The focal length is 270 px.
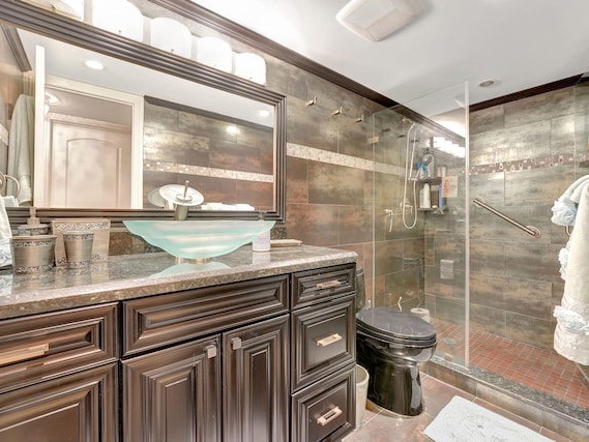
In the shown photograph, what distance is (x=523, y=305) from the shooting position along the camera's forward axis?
244cm

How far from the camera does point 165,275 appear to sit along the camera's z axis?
0.82 m

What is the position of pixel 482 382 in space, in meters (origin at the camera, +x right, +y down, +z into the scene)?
(1.25, 1.07, 1.73)

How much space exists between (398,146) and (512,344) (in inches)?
84.4

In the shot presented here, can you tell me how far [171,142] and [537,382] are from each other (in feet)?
9.45

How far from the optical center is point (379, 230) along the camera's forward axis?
2.43 m

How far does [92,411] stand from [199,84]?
1423mm

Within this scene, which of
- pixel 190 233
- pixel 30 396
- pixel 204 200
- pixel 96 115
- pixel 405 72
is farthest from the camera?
pixel 405 72

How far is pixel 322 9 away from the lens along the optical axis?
4.68 feet

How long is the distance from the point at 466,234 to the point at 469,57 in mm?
1291

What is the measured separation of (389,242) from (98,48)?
2.38 m

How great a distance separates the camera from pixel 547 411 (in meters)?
1.46

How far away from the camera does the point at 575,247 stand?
1.16 metres

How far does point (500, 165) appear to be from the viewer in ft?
8.55

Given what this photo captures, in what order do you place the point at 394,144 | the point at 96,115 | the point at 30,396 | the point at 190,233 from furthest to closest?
the point at 394,144 > the point at 96,115 > the point at 190,233 > the point at 30,396

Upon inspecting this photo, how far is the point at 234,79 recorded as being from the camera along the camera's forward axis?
5.07ft

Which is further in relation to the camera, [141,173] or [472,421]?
[472,421]

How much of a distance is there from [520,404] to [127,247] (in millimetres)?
2355

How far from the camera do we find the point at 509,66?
1967mm

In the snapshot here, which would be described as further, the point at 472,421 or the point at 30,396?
the point at 472,421

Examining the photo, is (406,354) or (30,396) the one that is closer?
(30,396)

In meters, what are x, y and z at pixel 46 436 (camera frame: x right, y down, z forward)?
(-0.58, 0.50, 0.65)

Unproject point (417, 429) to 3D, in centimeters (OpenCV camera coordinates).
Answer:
(71, 119, 151)
